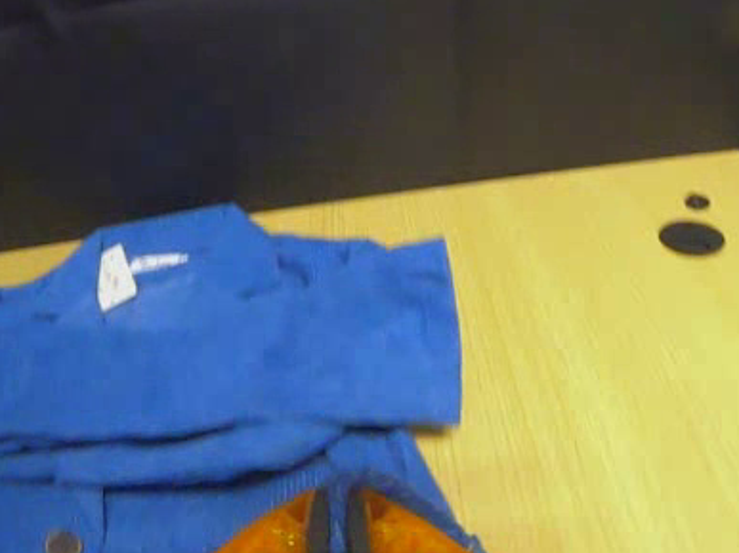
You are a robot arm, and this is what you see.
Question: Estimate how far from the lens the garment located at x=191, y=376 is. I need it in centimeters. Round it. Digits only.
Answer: 38

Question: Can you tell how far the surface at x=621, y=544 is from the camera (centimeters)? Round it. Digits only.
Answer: 25

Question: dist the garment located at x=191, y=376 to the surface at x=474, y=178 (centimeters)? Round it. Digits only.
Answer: 33

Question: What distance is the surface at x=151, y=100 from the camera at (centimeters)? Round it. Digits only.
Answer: 48

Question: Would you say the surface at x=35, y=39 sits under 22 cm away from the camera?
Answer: nope

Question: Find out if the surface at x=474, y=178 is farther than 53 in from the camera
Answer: nope

